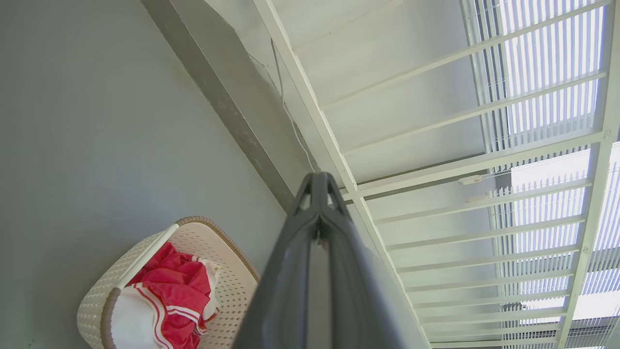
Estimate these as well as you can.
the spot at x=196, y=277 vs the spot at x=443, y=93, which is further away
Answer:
the spot at x=443, y=93
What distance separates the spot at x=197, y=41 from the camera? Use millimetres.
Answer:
614 mm
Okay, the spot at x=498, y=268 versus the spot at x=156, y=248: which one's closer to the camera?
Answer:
the spot at x=156, y=248
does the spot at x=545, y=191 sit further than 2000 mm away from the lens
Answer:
no
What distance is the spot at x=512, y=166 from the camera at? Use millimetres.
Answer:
857 mm
